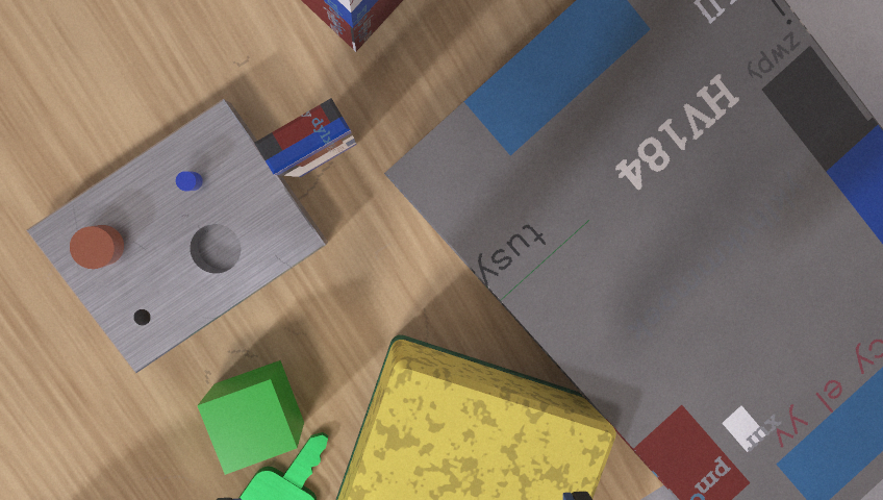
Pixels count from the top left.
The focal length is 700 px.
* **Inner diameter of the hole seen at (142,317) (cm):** 0.5 centimeters
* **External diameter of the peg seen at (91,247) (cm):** 1.2 centimeters
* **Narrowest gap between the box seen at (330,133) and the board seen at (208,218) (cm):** 0.5 centimeters
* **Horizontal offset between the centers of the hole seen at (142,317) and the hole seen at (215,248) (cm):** 3.0 centimeters
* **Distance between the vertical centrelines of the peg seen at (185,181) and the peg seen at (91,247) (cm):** 3.3 centimeters
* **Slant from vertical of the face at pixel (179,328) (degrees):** 90 deg
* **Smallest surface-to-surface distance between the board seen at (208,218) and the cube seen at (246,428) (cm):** 1.7 centimeters
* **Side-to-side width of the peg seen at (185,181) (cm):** 0.6 centimeters
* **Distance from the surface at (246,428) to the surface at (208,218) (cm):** 6.3 centimeters
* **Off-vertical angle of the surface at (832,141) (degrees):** 90 deg
